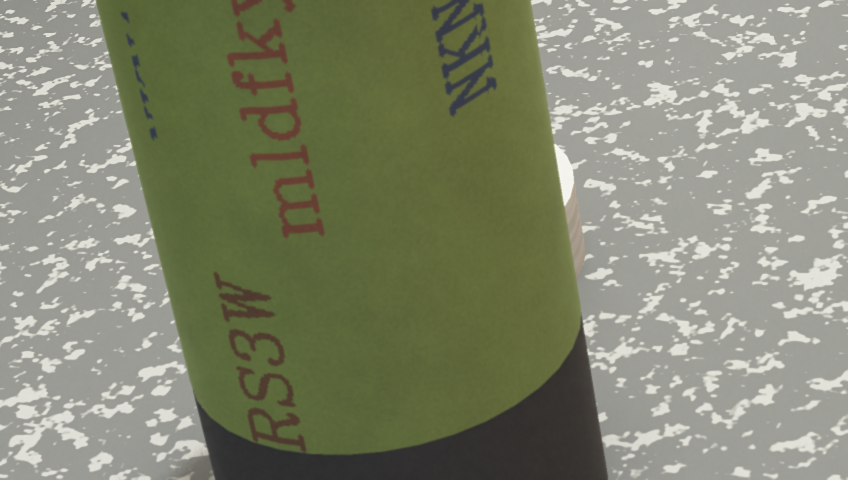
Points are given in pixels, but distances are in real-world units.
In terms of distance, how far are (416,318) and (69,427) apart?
0.14 metres

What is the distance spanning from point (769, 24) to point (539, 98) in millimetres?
216

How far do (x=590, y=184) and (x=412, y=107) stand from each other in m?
0.18

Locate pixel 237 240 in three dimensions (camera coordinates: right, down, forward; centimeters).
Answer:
(-3.3, 0.0, 51.4)

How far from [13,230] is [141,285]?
1.90 inches

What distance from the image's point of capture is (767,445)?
0.58 m

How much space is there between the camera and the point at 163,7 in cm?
49.3

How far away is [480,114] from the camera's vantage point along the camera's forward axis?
50.9 cm

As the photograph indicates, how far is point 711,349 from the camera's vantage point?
0.61 meters

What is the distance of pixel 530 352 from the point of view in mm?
536

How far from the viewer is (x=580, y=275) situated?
647 mm

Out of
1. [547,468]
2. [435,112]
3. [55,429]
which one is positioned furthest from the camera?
[55,429]

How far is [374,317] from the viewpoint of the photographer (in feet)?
1.70

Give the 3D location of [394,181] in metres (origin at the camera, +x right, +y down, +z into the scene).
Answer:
(-0.005, -0.010, 0.505)

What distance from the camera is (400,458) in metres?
0.53

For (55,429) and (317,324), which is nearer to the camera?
(317,324)

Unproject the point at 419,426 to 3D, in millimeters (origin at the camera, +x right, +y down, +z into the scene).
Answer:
(-1, 34, 530)

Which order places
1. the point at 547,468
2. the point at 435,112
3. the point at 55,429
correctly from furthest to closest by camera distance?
the point at 55,429
the point at 547,468
the point at 435,112

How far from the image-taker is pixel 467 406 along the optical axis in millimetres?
531

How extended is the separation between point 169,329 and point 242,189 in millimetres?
154

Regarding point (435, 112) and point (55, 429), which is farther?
point (55, 429)

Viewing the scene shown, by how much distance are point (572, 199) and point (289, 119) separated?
0.16 m
